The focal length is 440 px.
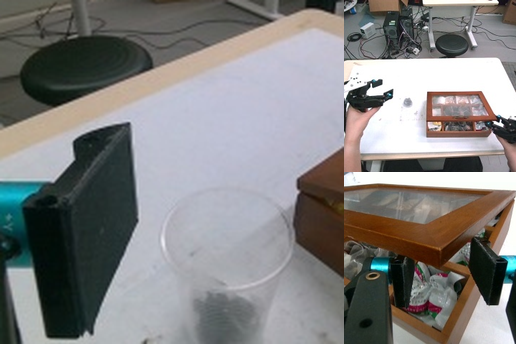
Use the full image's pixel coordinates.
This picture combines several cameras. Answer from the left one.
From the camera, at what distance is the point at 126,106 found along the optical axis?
0.51 meters

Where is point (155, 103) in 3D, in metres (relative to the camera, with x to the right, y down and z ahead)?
(-0.017, -0.079, 0.509)

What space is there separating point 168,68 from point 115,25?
191.3 centimetres

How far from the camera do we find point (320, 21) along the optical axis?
695mm

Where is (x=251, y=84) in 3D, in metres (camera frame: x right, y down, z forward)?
(0.098, -0.107, 0.530)

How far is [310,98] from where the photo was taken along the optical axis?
0.50 metres

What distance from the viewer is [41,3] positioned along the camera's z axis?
1.87m

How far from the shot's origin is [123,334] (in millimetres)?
298

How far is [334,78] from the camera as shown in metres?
0.53

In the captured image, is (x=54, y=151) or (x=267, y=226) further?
(x=54, y=151)

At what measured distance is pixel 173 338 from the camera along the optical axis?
29.2 cm

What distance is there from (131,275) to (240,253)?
10.0cm

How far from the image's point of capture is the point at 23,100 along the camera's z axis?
5.953 feet

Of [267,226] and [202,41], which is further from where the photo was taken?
[202,41]

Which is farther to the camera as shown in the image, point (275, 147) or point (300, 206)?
point (275, 147)

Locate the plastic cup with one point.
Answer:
(226, 282)

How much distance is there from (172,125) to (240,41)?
0.763 feet

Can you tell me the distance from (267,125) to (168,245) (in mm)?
263
